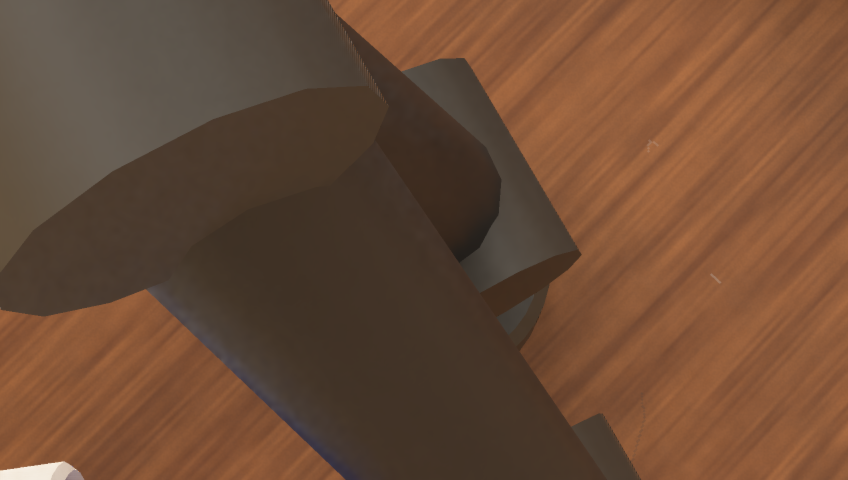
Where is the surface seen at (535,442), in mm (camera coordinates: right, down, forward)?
(23, 41, 304)

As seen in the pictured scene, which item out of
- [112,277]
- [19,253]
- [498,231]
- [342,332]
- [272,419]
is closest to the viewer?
[19,253]

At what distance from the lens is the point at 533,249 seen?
39.1 centimetres

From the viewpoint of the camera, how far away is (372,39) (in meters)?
0.54

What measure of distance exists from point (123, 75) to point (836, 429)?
388 mm

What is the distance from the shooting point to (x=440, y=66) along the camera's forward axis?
0.40 metres

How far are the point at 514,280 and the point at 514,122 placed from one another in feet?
0.49

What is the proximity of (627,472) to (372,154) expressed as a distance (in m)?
0.17

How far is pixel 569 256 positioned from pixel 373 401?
15.7 centimetres

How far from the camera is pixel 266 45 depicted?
0.589ft

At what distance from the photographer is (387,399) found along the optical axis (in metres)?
0.26

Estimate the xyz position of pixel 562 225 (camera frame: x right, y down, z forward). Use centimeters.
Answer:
(3.7, -0.4, 40.4)

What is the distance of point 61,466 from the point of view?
38.4cm

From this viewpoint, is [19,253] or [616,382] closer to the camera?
[19,253]

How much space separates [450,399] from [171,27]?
0.12 meters

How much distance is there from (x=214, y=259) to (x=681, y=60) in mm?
351

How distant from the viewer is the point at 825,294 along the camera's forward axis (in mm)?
520

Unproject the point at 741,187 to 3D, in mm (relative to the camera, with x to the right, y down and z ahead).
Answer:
(112, -18, 529)

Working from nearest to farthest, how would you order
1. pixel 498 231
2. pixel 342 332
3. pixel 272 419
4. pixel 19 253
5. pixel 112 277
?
1. pixel 19 253
2. pixel 112 277
3. pixel 342 332
4. pixel 498 231
5. pixel 272 419

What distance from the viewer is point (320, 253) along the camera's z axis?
8.95 inches

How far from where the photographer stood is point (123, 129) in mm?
172

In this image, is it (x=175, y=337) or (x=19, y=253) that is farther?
(x=175, y=337)

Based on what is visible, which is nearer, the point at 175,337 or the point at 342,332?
the point at 342,332
